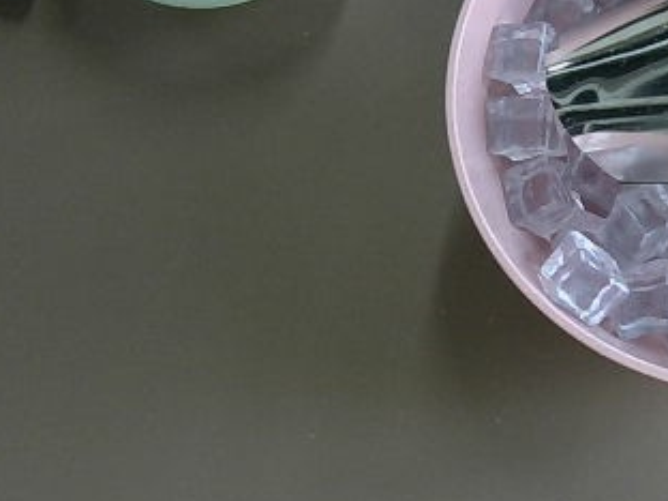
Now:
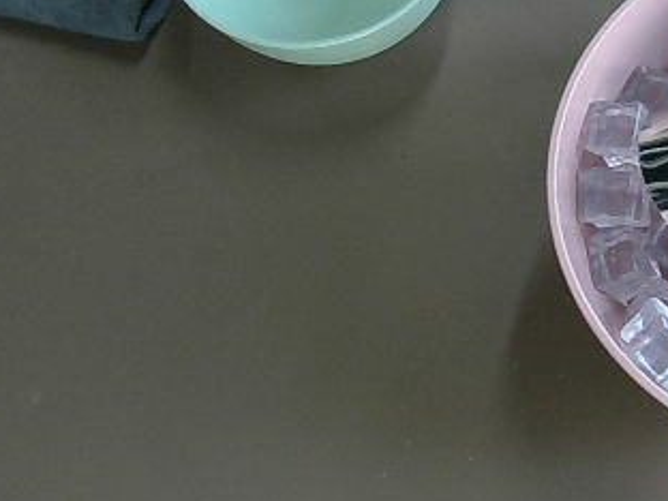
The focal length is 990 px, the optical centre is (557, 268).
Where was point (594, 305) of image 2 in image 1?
[506, 242]
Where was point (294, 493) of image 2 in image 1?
[220, 461]
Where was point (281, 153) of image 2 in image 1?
[182, 105]
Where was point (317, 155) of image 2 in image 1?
[220, 104]
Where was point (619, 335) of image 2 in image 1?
[540, 272]
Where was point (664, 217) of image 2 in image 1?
[578, 144]
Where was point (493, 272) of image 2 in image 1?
[414, 216]
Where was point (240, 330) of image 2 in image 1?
[152, 296]
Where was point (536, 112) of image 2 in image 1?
[449, 43]
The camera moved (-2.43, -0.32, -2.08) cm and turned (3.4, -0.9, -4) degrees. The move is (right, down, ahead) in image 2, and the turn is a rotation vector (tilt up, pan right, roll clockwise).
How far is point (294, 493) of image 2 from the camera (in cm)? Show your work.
Match in image 1: (220, 461)
Lens distortion: small
With the camera's turn undone = (220, 461) rotated by (-3.4, 0.9, 4) degrees = (218, 498)
Shift in x = 218 - 294 = -76 px
Pixels from centre = 218 - 557 = -339 px
Depth = (focal length × move right - pixels from centre × move ahead) / shift = (990 × (-2.43) - (-339) × (-2.08)) / (-76) = (-2405.7 - 705.12) / (-76) = -3110.82 / (-76) = 40.9 cm
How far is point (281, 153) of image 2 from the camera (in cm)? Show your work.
Match in image 1: (182, 105)
Lens distortion: small
With the camera's turn undone = (182, 105) rotated by (-3.4, 0.9, 4) degrees = (213, 141)
Shift in x = 213 - 281 = -68 px
Pixels from centre = 213 - 557 = -344 px
Depth = (focal length × move right - pixels from centre × move ahead) / shift = (990 × (-2.43) - (-344) × (-2.08)) / (-68) = (-2405.7 - 715.52) / (-68) = -3121.22 / (-68) = 45.9 cm
